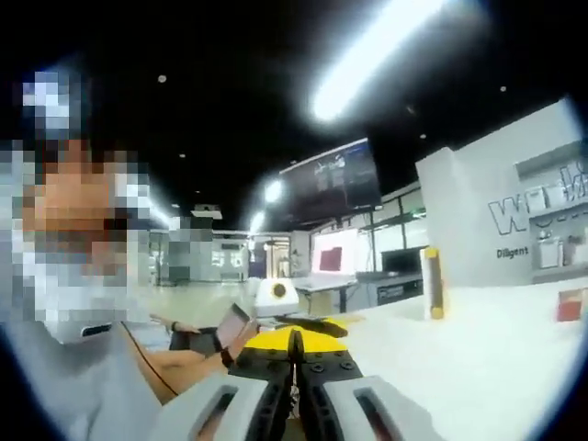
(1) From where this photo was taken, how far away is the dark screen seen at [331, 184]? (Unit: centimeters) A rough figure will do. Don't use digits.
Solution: ninety-two centimetres
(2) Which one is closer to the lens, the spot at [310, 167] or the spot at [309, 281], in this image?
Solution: the spot at [309, 281]
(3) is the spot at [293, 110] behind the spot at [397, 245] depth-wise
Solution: nope
